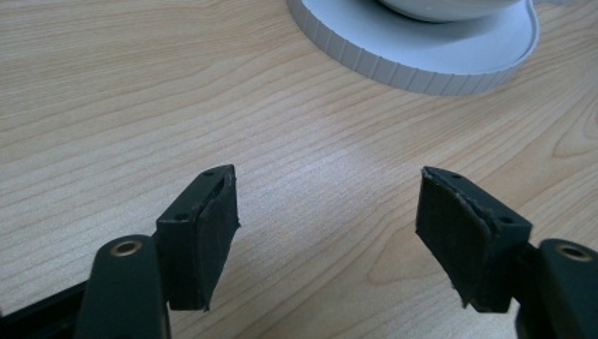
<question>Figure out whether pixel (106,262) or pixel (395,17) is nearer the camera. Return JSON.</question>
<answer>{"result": "pixel (106,262)"}</answer>
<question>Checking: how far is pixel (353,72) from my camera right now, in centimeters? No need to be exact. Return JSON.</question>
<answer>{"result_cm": 17}</answer>
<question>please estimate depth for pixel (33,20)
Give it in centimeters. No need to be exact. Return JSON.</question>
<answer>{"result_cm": 16}</answer>
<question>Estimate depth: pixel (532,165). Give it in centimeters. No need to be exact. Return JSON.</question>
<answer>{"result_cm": 16}</answer>
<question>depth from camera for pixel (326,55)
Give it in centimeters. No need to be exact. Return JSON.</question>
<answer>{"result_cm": 18}</answer>
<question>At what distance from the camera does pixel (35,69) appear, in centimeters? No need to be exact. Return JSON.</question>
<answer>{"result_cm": 14}</answer>
